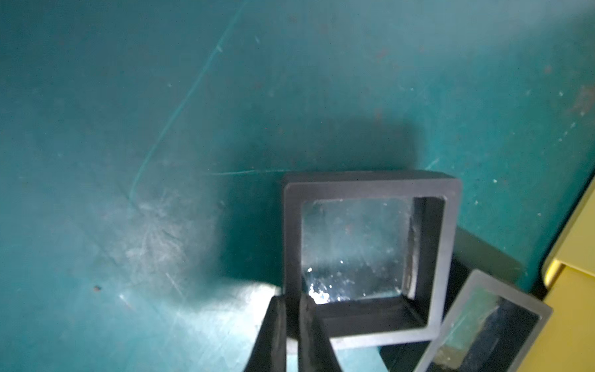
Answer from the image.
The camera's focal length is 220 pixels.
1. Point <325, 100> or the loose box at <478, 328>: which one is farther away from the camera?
the loose box at <478, 328>
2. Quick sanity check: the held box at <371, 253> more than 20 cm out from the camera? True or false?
false
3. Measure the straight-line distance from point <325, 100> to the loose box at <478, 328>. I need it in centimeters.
15.2 cm
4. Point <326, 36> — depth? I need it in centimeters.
8.7 cm
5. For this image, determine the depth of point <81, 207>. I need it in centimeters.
8.0 cm
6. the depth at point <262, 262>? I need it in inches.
3.9 in
